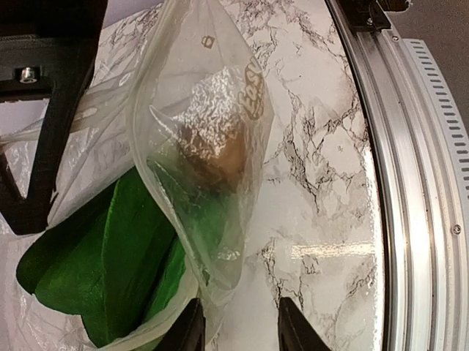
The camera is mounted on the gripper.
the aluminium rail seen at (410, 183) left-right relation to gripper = Right.
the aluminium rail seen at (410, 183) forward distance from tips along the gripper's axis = 13.4 cm.
